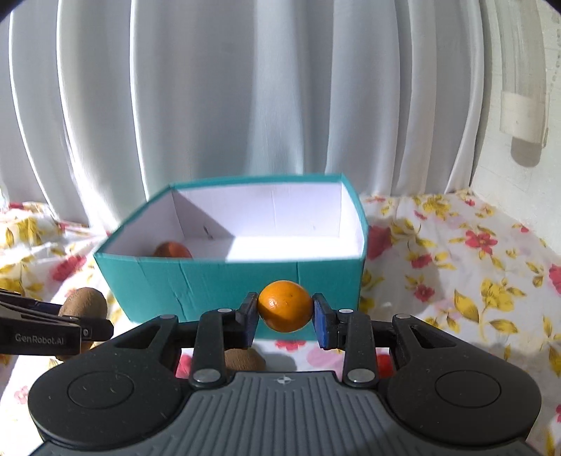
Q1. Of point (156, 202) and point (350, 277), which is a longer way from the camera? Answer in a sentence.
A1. Comparing how far point (156, 202) and point (350, 277) are from the camera, the farther is point (156, 202).

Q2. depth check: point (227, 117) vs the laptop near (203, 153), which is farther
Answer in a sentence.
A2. I can't tell, because I don't see any laptop.

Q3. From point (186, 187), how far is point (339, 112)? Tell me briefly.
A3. Straight-line distance, point (186, 187) to point (339, 112): 29.7 cm.

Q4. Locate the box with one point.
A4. (228, 284)

